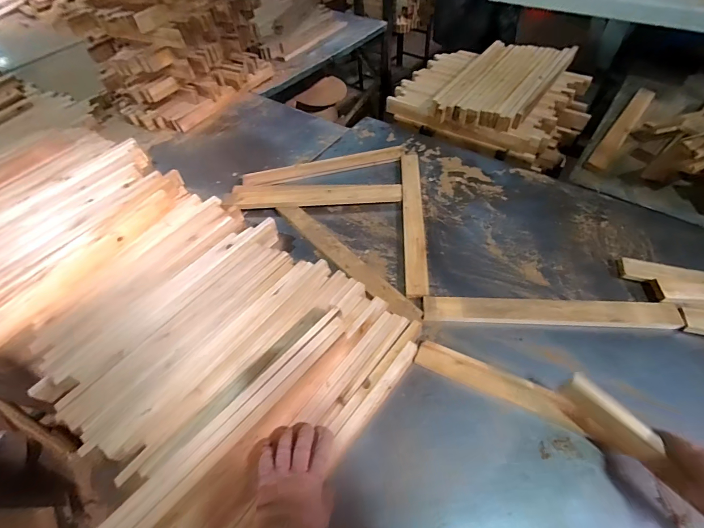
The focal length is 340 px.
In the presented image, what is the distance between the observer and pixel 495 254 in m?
0.829

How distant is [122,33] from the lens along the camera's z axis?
1.157 meters

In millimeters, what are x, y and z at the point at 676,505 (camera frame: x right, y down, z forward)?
(495, 368, 512)

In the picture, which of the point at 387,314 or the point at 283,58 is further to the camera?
the point at 283,58

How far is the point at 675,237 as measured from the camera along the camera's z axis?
82.1 cm

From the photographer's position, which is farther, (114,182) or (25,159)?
(25,159)

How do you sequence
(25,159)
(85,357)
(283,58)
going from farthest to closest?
(283,58) > (25,159) > (85,357)

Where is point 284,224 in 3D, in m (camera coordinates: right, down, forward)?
(-0.186, -0.110, 0.924)

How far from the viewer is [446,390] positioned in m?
0.612

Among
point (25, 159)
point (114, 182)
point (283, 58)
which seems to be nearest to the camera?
point (114, 182)

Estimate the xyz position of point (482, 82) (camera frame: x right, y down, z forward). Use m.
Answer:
(0.457, -0.638, 1.180)

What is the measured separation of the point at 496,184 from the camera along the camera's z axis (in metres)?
0.987

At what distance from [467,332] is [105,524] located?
66.3cm

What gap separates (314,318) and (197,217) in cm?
47.9

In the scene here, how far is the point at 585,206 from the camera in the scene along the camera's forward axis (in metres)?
0.919

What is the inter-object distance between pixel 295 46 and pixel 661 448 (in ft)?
6.758

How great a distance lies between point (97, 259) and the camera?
2.706 ft

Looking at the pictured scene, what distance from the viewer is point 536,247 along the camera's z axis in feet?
2.746

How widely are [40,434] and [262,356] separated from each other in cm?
121.4

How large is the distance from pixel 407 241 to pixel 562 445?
19.93 inches

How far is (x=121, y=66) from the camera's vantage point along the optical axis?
3.819 feet

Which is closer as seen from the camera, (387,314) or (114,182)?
(387,314)

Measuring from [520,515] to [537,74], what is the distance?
131.8cm
